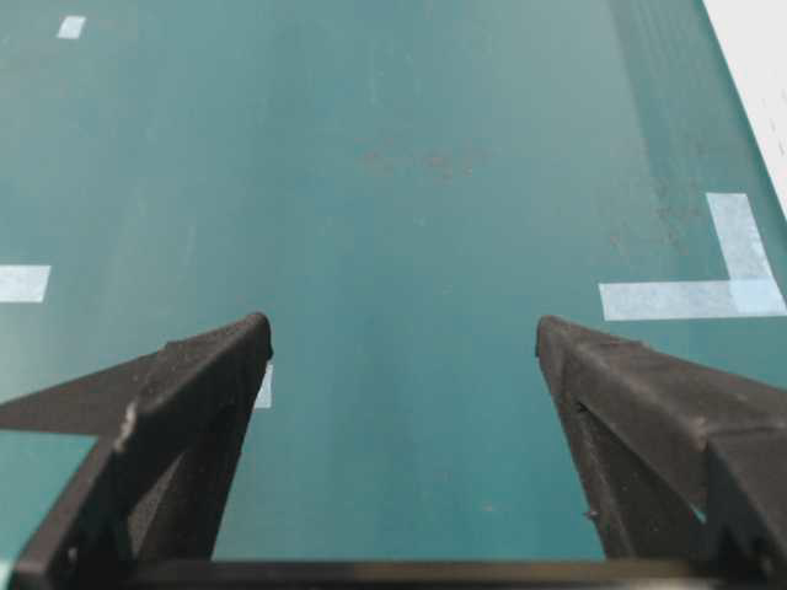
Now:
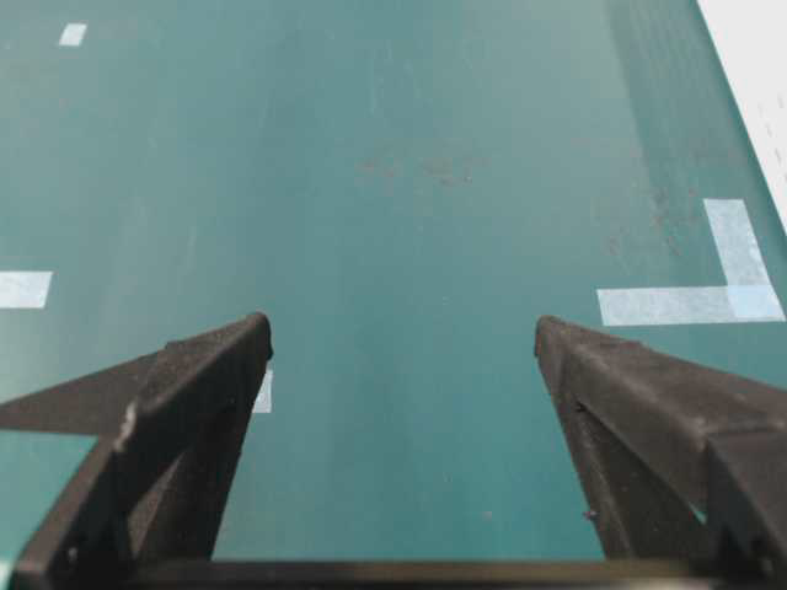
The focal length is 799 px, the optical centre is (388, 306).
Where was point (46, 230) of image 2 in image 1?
[44, 227]
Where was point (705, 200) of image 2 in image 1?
[707, 194]
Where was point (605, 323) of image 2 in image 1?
[607, 318]
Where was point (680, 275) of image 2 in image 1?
[682, 270]
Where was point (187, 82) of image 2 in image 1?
[185, 76]
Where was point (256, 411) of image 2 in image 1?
[256, 409]
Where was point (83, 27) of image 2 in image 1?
[82, 20]
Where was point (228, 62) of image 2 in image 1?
[226, 55]
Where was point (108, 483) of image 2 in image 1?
on the gripper
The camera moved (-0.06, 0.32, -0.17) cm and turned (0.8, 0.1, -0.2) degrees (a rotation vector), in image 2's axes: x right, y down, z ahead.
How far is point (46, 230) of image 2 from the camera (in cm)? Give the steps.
Same point in image 1: (44, 227)
Lens distortion: small
With the camera's turn undone = (44, 227) rotated by (-0.8, -0.1, 0.2) degrees = (43, 237)
Disparity in y = 237 - 230 = 7 px, too small to triangulate
Estimated depth ≈ 33.6 cm
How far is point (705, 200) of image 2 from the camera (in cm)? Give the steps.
Same point in image 1: (707, 194)
Lens distortion: small
With the camera's turn undone = (707, 194) rotated by (-0.8, -0.1, 0.2) degrees = (705, 207)
Disparity in y = 207 - 200 = 7 px, too small to triangulate
Estimated depth ≈ 35.4 cm
